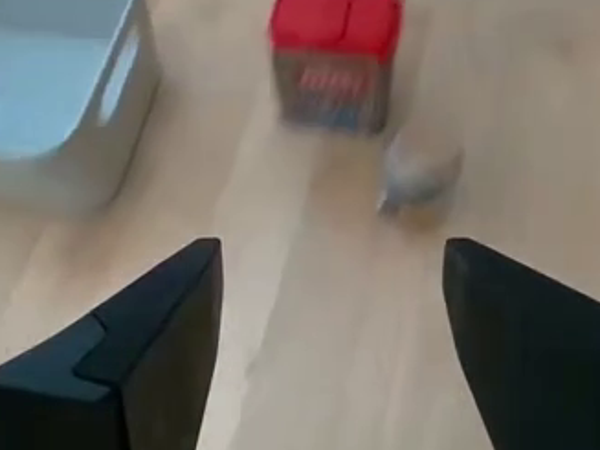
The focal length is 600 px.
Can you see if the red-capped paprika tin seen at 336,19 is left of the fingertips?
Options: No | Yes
No

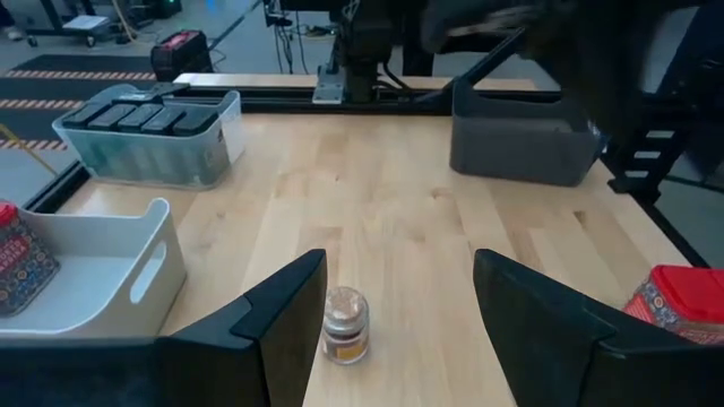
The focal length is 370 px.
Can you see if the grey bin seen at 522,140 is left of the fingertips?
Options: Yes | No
No

